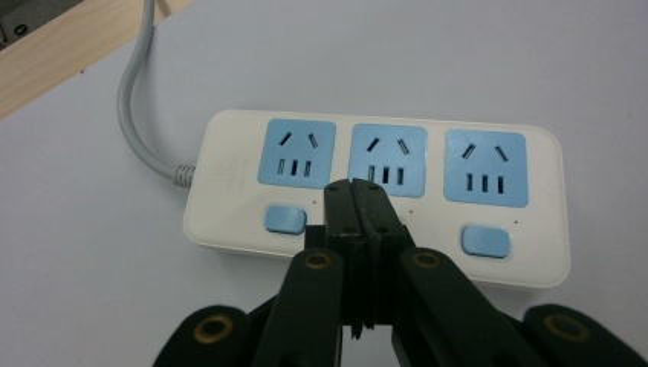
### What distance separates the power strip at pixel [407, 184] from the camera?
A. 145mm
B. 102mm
A

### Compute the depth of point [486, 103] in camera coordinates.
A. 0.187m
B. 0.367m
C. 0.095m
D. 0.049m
A

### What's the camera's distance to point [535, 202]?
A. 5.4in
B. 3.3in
A

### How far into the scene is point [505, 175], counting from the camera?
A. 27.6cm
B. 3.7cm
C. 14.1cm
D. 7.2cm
C

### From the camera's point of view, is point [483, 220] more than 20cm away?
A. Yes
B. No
B

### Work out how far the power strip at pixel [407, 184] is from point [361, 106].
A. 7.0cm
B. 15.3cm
A

